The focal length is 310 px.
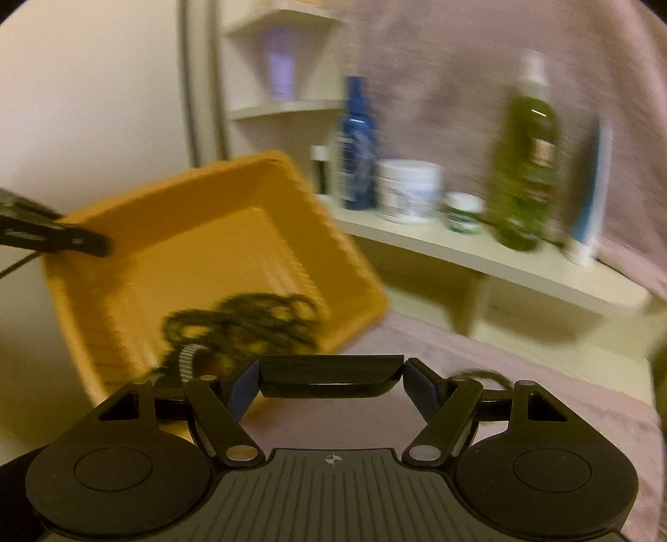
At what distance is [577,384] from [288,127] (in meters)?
0.493

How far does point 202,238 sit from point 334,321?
0.537 feet

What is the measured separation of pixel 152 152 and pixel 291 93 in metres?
0.311

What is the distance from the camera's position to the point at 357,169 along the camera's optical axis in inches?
12.55

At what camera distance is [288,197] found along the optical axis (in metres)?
0.327

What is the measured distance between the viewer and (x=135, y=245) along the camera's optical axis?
258mm

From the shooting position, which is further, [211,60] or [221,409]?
[211,60]

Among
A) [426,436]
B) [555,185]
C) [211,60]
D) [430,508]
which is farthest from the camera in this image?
[211,60]

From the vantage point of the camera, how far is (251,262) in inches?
12.73

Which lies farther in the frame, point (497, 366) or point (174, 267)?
point (174, 267)

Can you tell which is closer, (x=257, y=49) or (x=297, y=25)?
(x=297, y=25)

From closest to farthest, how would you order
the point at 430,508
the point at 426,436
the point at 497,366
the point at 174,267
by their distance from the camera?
1. the point at 430,508
2. the point at 426,436
3. the point at 497,366
4. the point at 174,267

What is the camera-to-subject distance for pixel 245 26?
286 millimetres

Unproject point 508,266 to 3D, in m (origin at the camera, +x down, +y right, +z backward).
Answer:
(-0.017, 0.142, -0.221)

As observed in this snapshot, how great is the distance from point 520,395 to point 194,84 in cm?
64.3

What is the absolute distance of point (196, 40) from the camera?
396 millimetres

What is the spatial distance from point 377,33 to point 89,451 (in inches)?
15.63

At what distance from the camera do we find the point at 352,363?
0.131m

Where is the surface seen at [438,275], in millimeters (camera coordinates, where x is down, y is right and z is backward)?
(-14, 131, -367)

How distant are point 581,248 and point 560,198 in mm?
52

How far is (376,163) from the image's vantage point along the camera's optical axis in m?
0.315

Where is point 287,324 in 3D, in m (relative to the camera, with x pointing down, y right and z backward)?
(0.034, -0.041, -0.279)

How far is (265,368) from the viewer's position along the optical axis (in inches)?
4.96
